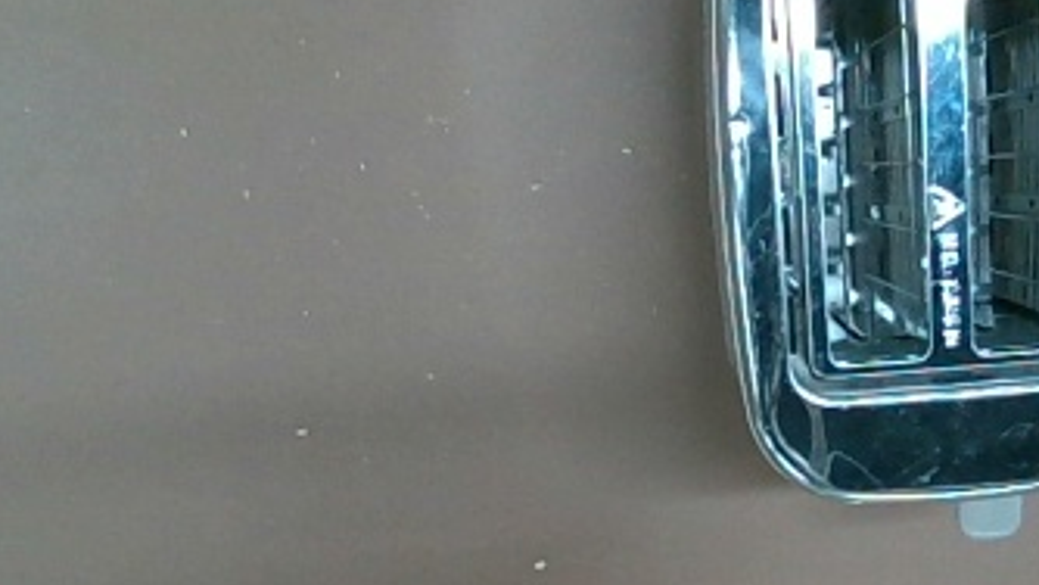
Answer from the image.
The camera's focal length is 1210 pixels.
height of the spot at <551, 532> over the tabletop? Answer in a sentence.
Its height is 0.0 cm.
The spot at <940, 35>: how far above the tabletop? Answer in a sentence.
It's 17.6 cm up.
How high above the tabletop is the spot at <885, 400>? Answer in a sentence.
It's 18.2 cm up.
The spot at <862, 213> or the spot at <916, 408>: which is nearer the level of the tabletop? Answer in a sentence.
The spot at <862, 213> is lower.
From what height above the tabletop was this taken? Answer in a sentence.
The camera is at 61.0 cm.
